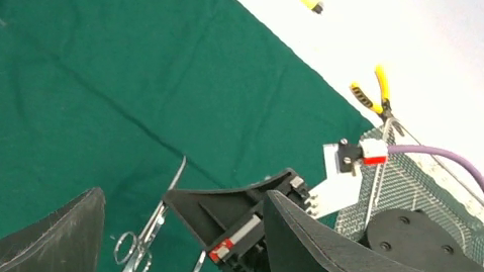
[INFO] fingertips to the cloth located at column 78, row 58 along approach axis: 30.7 cm
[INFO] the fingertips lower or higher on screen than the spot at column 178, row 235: Higher
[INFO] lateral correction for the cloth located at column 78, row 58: Left
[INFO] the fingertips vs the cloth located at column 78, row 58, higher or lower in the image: Lower
